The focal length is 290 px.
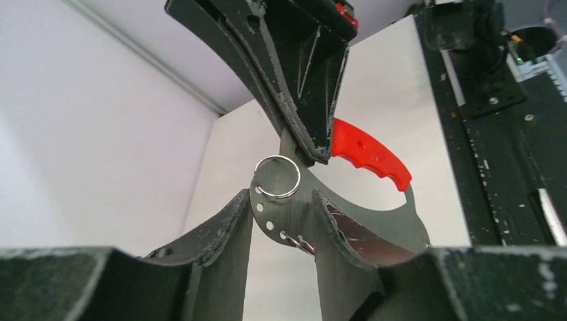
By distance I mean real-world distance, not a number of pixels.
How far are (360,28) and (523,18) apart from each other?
37.2cm

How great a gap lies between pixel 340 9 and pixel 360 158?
0.298 feet

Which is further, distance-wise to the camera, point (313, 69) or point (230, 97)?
point (230, 97)

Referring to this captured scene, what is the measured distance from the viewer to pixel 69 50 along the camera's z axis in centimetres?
73.5

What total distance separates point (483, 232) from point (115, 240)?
0.75m

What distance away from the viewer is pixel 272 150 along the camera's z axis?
2.467 ft

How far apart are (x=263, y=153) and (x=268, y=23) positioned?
2.000 feet

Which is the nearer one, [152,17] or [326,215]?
[326,215]

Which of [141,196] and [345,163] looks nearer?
[345,163]

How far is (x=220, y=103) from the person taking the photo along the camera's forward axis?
1.06 metres

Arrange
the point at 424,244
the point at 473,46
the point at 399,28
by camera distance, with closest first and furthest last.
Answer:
1. the point at 424,244
2. the point at 473,46
3. the point at 399,28

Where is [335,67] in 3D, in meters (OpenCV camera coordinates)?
(0.033, -0.058, 0.183)

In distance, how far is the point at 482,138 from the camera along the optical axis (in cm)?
43.1

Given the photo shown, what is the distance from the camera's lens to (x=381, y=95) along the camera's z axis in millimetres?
607

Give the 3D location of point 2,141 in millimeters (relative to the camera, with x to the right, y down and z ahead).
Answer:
(-569, -39, 592)

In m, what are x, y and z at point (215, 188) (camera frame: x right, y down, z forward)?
(-0.197, 0.080, 0.842)

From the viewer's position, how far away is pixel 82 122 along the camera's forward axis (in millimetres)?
716

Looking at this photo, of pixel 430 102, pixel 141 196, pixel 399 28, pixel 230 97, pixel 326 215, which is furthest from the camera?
pixel 230 97

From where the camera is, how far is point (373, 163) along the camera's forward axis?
195 mm

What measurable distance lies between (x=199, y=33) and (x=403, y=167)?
0.17 meters

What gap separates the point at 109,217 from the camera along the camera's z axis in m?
0.71

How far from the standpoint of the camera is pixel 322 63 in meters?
0.18

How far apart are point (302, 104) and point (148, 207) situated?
74.6 centimetres
